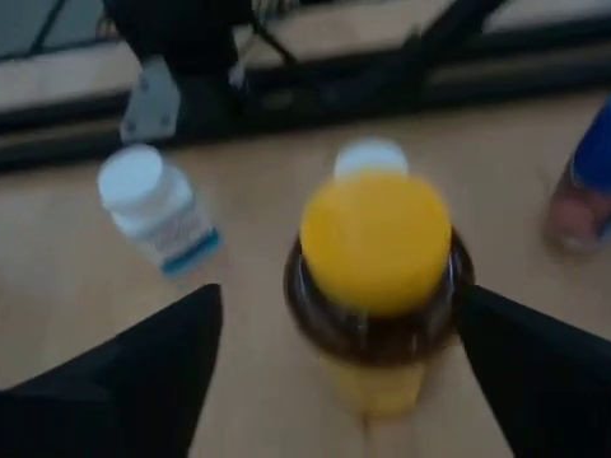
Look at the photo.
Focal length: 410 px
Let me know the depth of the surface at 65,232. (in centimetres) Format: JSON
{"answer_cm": 32.7}
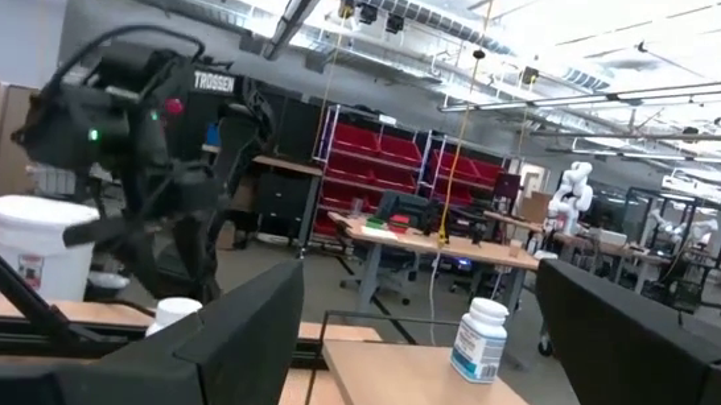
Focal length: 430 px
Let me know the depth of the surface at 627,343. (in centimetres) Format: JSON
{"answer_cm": 7.0}
